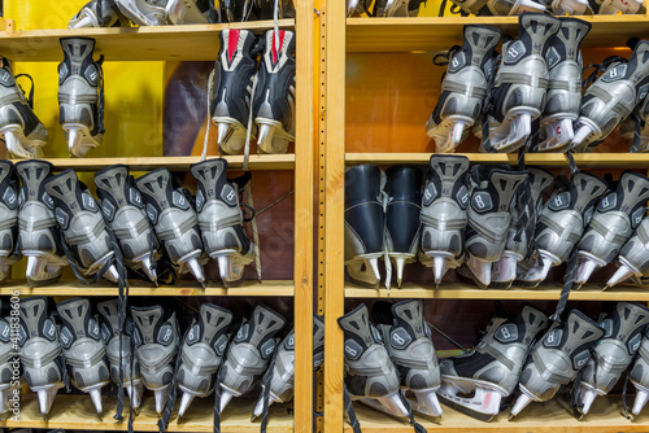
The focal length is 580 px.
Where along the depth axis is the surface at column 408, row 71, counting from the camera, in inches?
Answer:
53.6 inches
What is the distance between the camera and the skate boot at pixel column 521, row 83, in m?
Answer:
1.099 meters
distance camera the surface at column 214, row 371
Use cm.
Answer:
120.0 centimeters
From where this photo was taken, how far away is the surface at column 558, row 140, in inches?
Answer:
44.9 inches
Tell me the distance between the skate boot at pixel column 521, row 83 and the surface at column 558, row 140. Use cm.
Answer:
14.2 centimeters
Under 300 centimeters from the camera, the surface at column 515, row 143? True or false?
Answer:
True
